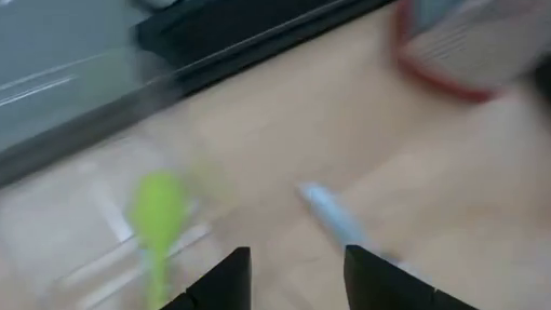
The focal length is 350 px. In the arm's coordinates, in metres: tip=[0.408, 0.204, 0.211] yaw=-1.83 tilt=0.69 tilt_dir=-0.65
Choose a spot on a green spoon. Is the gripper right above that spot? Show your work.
Green spoon: pixel (157, 215)
Spot straight below the gripper: (203, 282)
Offset right in the picture: about -0.042 m
Offset up in the picture: about 0.054 m
Picture right, in the arm's axes = (cos(yaw), sin(yaw)) = (cos(-1.83), sin(-1.83)) = (-0.256, -0.967)
Picture up, in the arm's axes = (-sin(yaw), cos(yaw)) = (0.967, -0.256)
Move = offset right * picture right + offset up * picture up = -0.042 * (-0.256, -0.967) + 0.054 * (0.967, -0.256) = (0.063, 0.027) m
Target = tip + move = (0.408, 0.204) + (0.063, 0.027) = (0.471, 0.231) m
Distance to move = sqrt(0.063^2 + 0.027^2) = 0.069 m
Lined up (within 0.02 m)? 0.069 >= 0.02, so no
